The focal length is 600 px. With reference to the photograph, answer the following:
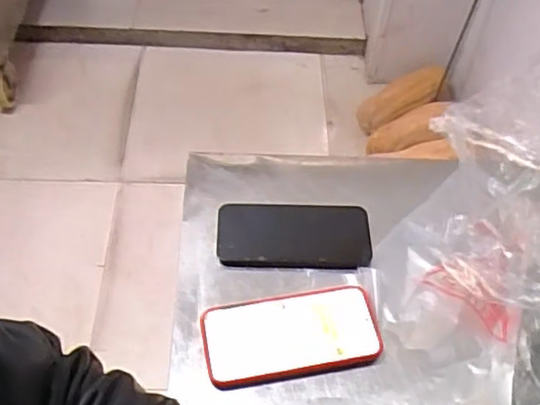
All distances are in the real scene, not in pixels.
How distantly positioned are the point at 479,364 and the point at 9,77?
1.605 m

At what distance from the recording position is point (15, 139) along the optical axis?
174.8 centimetres

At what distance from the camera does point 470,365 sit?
553 millimetres

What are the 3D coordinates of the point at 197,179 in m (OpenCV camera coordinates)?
(-0.081, -0.025, 0.678)

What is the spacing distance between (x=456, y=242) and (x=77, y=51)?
174.8 cm

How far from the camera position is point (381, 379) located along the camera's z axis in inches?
21.65

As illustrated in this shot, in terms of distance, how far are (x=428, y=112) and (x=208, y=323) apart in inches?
48.77

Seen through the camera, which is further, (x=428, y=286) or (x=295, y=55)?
(x=295, y=55)

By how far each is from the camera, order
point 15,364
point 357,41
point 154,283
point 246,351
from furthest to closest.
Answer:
point 357,41, point 154,283, point 246,351, point 15,364

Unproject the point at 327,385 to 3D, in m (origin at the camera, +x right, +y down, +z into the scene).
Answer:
(0.052, 0.167, 0.542)

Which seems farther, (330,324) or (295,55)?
(295,55)

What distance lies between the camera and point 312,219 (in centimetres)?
64.5

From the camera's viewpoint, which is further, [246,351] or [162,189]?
[162,189]

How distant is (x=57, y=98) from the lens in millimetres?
1852

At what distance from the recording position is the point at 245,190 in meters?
0.657

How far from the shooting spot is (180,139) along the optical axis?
174.0 centimetres

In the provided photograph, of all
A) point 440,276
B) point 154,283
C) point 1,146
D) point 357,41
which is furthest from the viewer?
point 357,41

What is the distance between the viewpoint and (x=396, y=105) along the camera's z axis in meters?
1.727

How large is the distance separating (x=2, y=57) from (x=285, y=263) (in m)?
1.352

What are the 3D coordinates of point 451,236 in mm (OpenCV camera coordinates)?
(154, 29, 507)

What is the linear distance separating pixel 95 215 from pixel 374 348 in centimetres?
117.2

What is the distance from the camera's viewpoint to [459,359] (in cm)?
56.0
